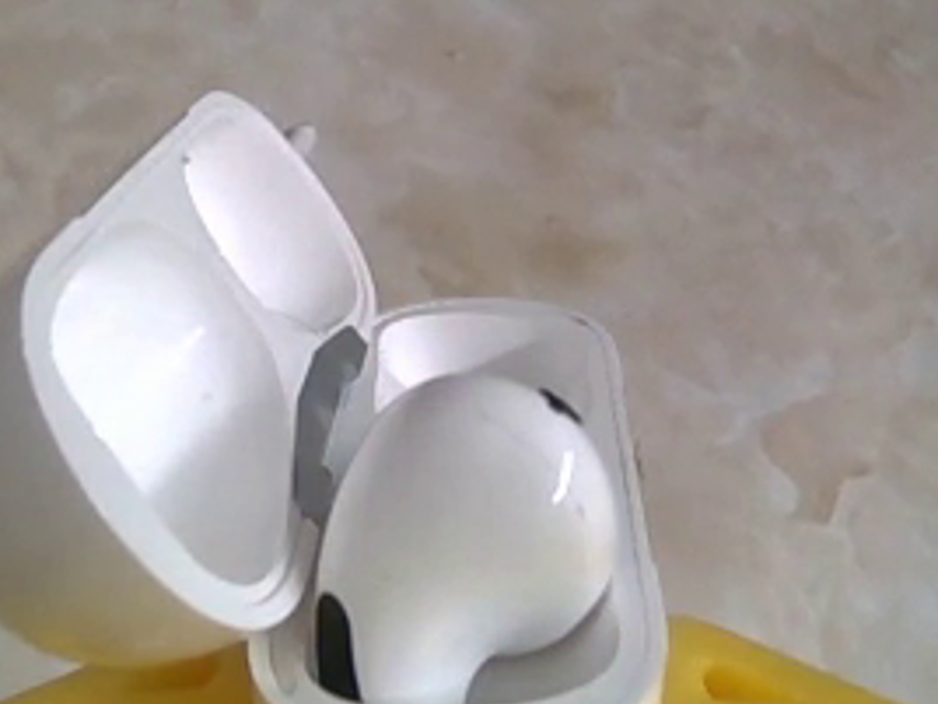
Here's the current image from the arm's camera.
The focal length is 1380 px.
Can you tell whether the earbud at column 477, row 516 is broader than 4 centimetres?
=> No.
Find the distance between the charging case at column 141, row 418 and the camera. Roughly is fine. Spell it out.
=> Seven centimetres.
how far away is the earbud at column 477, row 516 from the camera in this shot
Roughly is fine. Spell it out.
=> Seven centimetres.
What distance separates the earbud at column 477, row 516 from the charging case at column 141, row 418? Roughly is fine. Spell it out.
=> Two centimetres.
